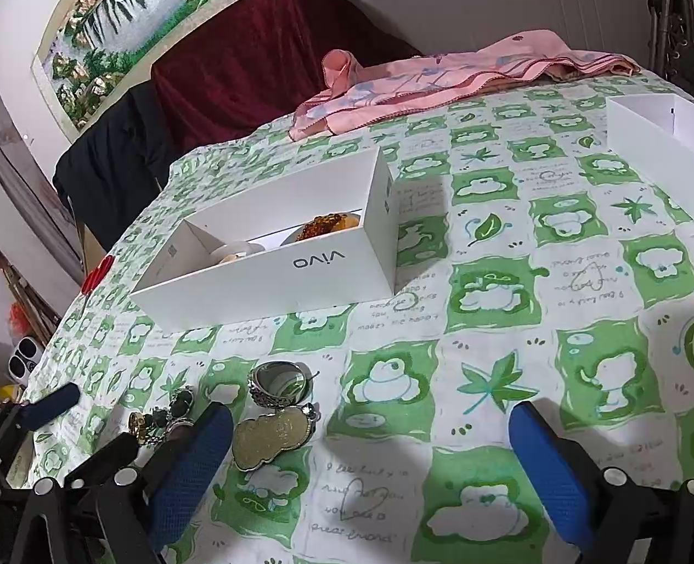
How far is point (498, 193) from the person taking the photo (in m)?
0.198

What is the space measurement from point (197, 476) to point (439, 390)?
0.093 metres

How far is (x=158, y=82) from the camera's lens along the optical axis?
0.597 meters

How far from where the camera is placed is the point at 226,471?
5.25 inches

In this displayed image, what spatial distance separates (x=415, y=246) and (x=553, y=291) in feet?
0.275

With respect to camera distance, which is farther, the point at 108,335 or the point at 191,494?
the point at 108,335

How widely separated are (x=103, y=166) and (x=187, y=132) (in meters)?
0.400

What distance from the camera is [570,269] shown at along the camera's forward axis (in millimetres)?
136

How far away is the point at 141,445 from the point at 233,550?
0.331 ft

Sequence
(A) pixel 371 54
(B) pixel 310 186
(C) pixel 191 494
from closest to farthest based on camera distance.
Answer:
(C) pixel 191 494 → (B) pixel 310 186 → (A) pixel 371 54

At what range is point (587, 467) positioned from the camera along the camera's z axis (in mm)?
59

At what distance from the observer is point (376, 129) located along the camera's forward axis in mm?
364

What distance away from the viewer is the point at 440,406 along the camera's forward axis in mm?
119

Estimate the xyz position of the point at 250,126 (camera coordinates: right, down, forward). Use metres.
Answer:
(-0.205, -0.330, 0.642)

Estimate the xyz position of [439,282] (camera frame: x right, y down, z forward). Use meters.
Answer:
(0.046, 0.000, 0.164)

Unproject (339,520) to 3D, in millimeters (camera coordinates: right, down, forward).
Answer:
(-4, 86, 101)

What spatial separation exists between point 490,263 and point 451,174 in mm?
103

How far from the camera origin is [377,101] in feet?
1.238

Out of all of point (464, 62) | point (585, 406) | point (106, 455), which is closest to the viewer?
point (585, 406)

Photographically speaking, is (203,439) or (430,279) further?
(430,279)

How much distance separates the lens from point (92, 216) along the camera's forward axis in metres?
0.885

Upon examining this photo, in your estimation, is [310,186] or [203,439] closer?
[203,439]
